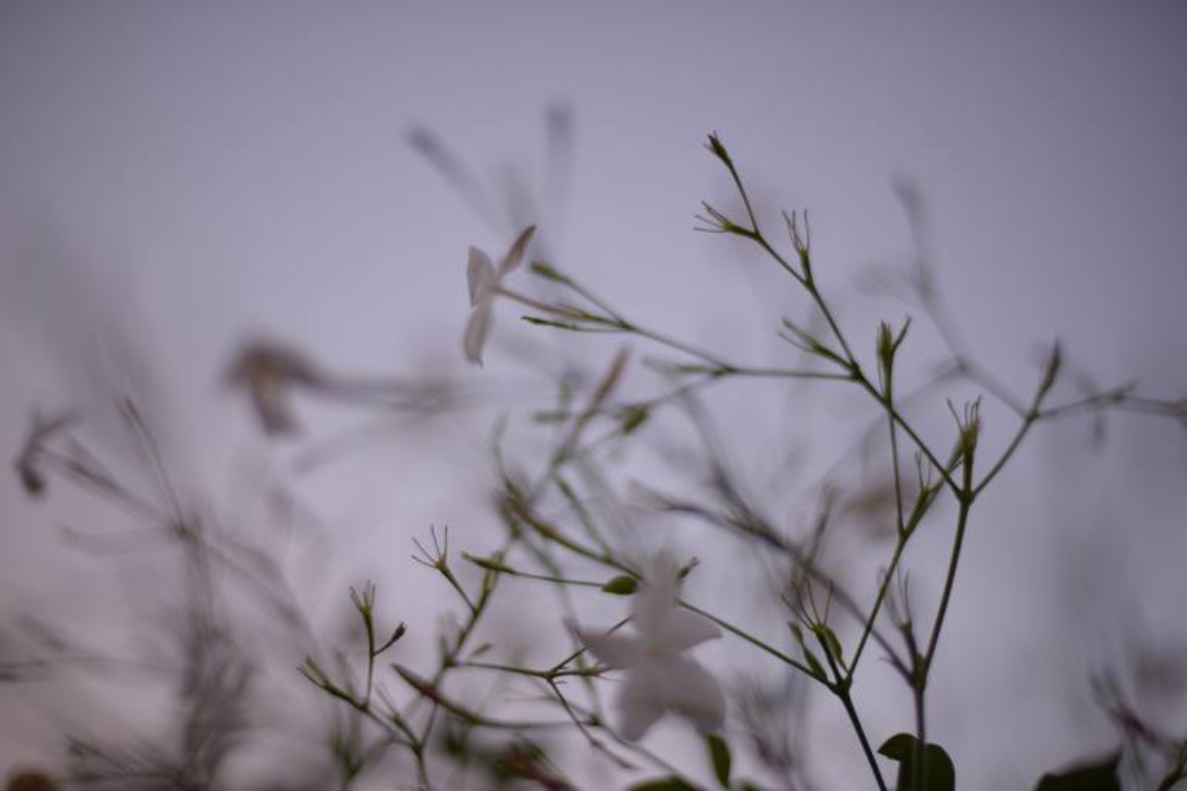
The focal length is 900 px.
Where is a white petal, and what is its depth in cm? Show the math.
Pixel: (692, 693)
Endpoints: (665, 662), (720, 727)
Apparent size = √((720 − 665)² + (727 − 662)²) = 85 px
True size ≈ 1.5 cm
Depth = focal length × true size / apparent size = 900 × 1.5 / 85 = 15.9 cm
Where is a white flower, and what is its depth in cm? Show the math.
Pixel: (659, 659)
Endpoints: (652, 560), (669, 710)
Apparent size = √((669 − 652)² + (710 − 560)²) = 151 px
True size ≈ 2.8 cm
Depth = focal length × true size / apparent size = 900 × 2.8 / 151 = 16.7 cm
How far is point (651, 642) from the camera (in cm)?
16.7
